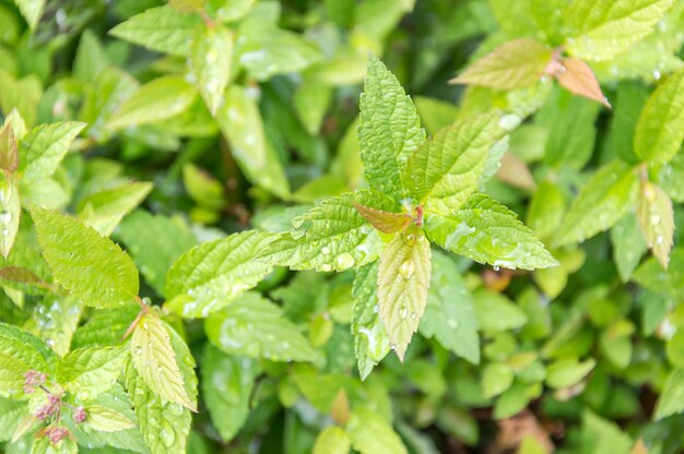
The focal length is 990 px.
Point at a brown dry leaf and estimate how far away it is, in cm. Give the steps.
Location: (508, 66)
Opposite edges: (450, 82), (552, 52)
Apparent span = √((552 − 450)² + (82 − 52)²) = 106 px
Actual span ≈ 3.5 cm
Distance = focal length × actual span / apparent span = 990 × 3.5 / 106 = 32.7 cm
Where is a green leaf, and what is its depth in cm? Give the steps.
Location: (387, 129)
Opposite edges: (376, 57), (390, 195)
Apparent span = √((390 − 376)² + (195 − 57)²) = 139 px
Actual span ≈ 4.0 cm
Distance = focal length × actual span / apparent span = 990 × 4.0 / 139 = 28.5 cm
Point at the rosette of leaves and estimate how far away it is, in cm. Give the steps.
Location: (408, 213)
Opposite edges: (357, 355), (484, 115)
Apparent span = √((484 − 357)² + (355 − 115)²) = 272 px
Actual span ≈ 7.6 cm
Distance = focal length × actual span / apparent span = 990 × 7.6 / 272 = 27.7 cm
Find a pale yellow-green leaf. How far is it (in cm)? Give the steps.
Location: (403, 286)
Opposite edges: (399, 358), (410, 230)
Apparent span = √((410 − 399)² + (358 − 230)²) = 128 px
Actual span ≈ 3.5 cm
Distance = focal length × actual span / apparent span = 990 × 3.5 / 128 = 27.1 cm
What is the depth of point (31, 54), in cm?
39.2
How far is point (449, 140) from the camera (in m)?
0.270
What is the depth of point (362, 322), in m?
0.281
